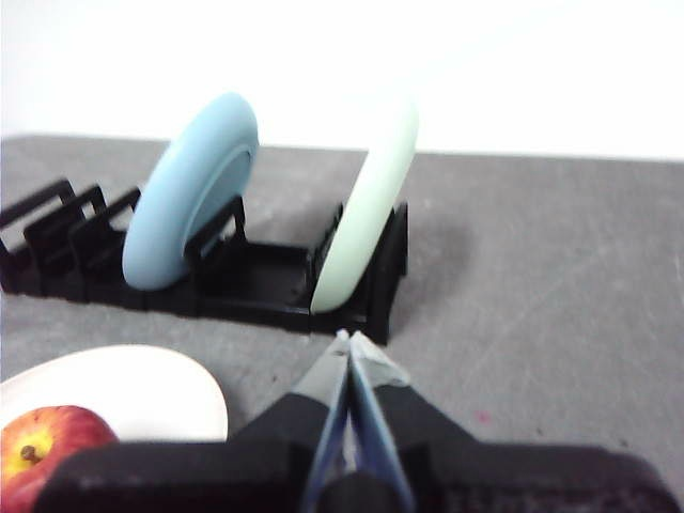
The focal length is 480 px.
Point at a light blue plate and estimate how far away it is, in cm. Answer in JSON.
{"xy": [203, 170], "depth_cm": 37.2}
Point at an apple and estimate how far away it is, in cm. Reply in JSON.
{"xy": [48, 433], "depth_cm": 26.0}
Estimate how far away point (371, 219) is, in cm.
32.8
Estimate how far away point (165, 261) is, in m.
0.40
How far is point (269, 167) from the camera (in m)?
0.77
